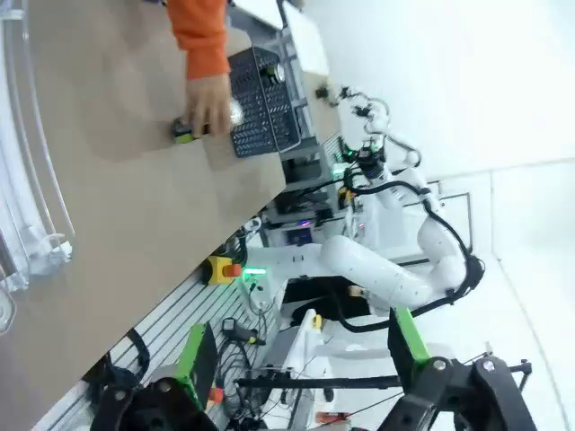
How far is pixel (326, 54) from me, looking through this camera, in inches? 148.7 in
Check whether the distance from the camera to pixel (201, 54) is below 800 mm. yep
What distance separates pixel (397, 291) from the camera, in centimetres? 89.3 cm
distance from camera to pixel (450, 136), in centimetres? 367.2 cm
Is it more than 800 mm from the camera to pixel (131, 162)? nope
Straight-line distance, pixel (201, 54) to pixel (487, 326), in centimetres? 348.3 cm
